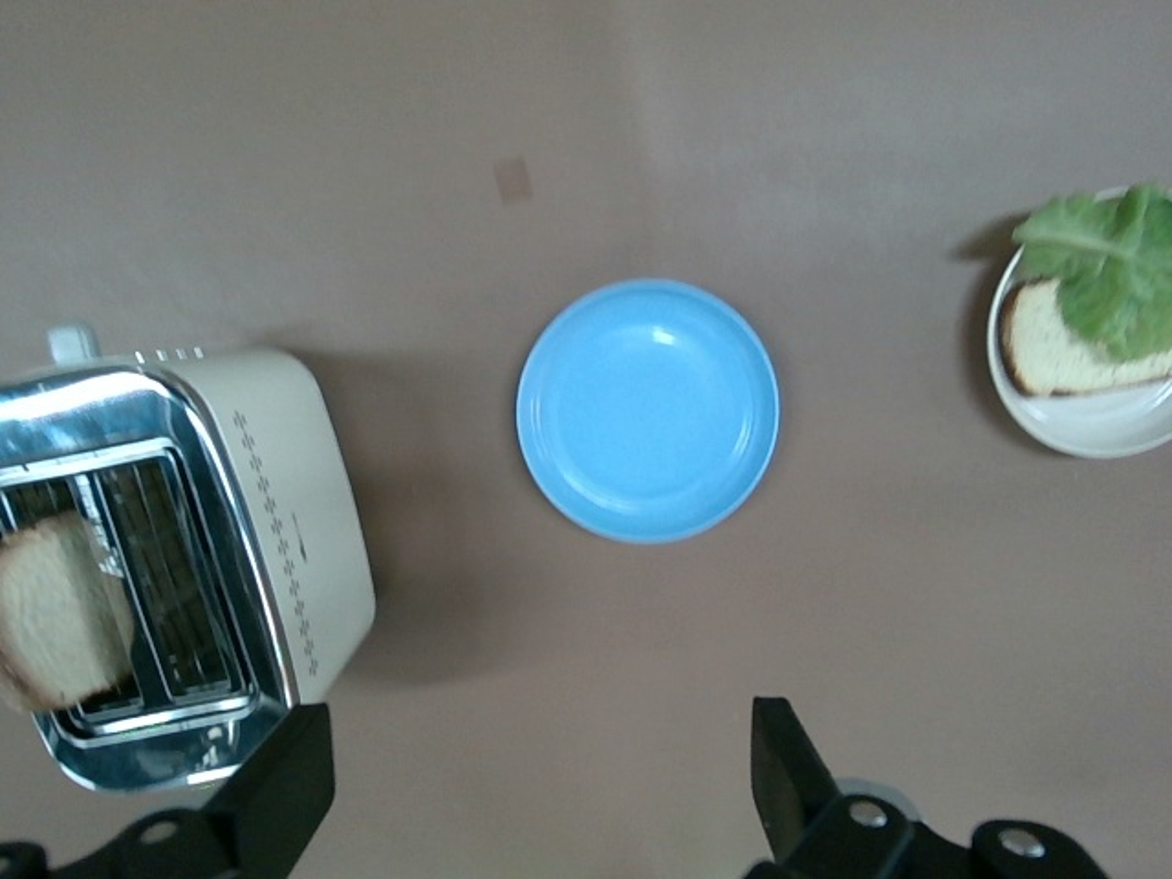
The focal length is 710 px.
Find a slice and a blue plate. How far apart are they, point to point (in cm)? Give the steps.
Slice: at (66, 618), depth: about 38.4 cm
Blue plate: at (649, 401), depth: about 55.0 cm
Offset in the image plane: about 35.5 cm
Depth offset = 55.0 - 38.4 = 16.6 cm
Total distance = sqrt(offset in the image plane^2 + depth offset^2) = sqrt(35.5^2 + 16.6^2) = 39.2 cm
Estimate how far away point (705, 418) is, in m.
0.552
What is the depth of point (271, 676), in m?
0.406
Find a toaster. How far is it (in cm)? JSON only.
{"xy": [196, 458], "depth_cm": 38.1}
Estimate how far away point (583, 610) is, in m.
0.589
